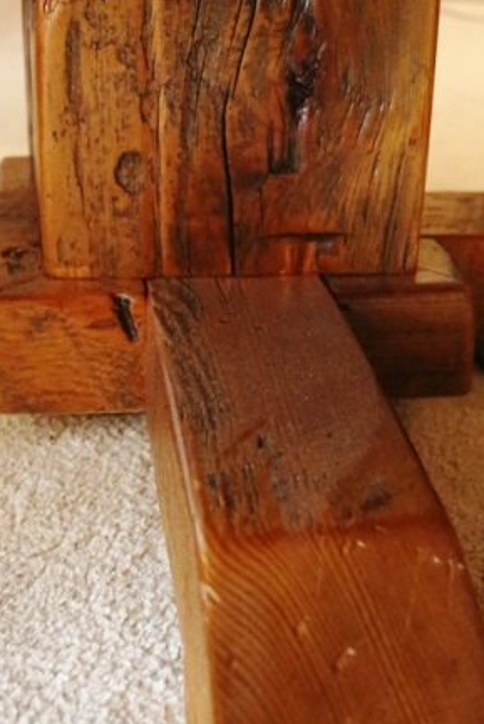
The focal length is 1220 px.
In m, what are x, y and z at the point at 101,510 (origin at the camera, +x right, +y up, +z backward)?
(-0.09, -0.09, -0.77)

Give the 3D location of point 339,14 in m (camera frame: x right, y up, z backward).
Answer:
(0.06, 0.22, -0.77)

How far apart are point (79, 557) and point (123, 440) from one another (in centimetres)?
14

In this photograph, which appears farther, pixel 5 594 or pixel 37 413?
pixel 37 413

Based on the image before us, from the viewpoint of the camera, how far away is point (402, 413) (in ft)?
2.94

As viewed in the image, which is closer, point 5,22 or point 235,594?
point 235,594

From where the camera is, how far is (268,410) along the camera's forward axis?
2.15 ft

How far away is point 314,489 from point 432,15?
1.16 feet

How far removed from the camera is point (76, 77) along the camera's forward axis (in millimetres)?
764

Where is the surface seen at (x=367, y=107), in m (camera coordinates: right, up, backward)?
(0.08, 0.17, -0.80)

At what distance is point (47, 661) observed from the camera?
0.64 m

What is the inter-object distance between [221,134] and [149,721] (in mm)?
375

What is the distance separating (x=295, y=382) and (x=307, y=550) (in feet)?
0.51

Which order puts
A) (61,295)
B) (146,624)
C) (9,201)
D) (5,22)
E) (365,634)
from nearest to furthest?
(365,634)
(146,624)
(61,295)
(9,201)
(5,22)

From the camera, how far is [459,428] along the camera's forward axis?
0.88 metres

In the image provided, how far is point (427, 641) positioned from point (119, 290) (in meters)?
0.37

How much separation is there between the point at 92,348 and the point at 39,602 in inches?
7.5

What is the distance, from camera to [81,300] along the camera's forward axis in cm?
80

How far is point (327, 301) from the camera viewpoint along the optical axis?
79 centimetres

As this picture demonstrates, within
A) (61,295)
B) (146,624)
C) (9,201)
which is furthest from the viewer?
(9,201)

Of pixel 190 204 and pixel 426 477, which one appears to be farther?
pixel 190 204

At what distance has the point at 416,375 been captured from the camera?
871 mm

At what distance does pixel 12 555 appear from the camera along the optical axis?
0.73 m
